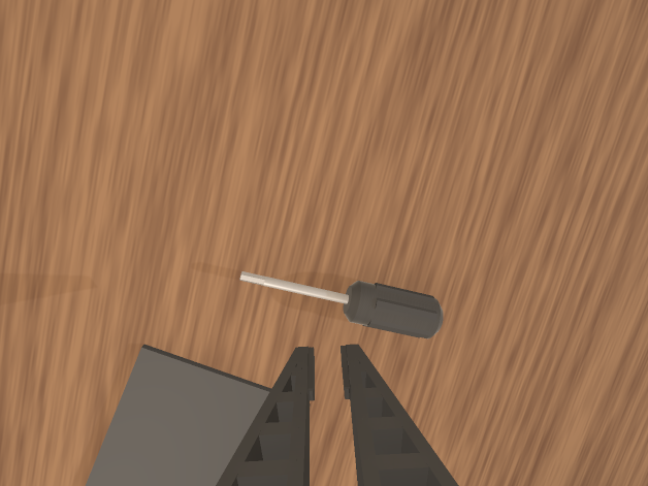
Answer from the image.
In this photo, of the spot at 346,407 and the spot at 46,84, the more distant one is the spot at 346,407.
From the viewpoint of this photo, the spot at 27,343 is 6.6 inches away.
The vector from the spot at 346,407 to the tile at pixel 174,425 has a length of 3.1 inches.
Between the spot at 440,264 and the spot at 152,22, the one more in the foreground is the spot at 152,22.
The z-distance from the camera to the tile at pixel 174,425 is 7.0 inches.
Subtracting the depth of the spot at 304,52 from that of the spot at 503,432 gives 1.7 inches.
The estimated depth of the screwdriver at pixel 374,304 from the camera is 6.3 inches.
The spot at 27,343 and the spot at 152,22 sit about 5.6 inches from each other.
